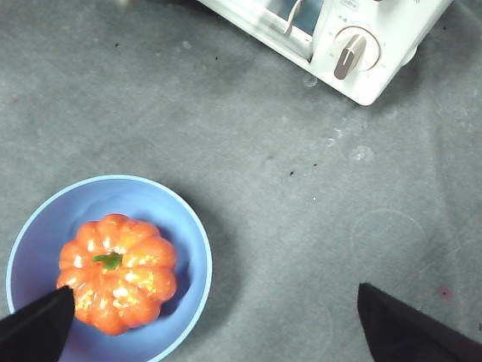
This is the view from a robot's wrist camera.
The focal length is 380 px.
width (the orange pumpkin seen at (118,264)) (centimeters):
7.4
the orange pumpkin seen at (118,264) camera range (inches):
10.1
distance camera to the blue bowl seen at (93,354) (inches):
10.3
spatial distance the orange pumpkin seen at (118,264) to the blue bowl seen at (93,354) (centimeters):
6.4
